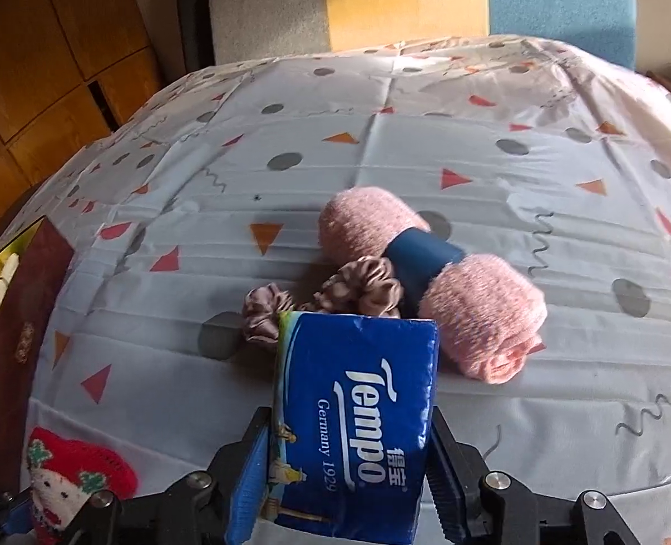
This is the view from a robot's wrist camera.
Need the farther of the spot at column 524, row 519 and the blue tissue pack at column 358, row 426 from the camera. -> The blue tissue pack at column 358, row 426.
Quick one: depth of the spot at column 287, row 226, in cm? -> Approximately 22.7 cm.
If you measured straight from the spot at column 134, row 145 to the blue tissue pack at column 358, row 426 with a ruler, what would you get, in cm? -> Approximately 54.7 cm.
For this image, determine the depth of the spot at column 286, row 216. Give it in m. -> Approximately 0.235 m.
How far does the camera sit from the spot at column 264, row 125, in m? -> Approximately 0.359 m.
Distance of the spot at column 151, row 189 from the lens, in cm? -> Approximately 31.3 cm.
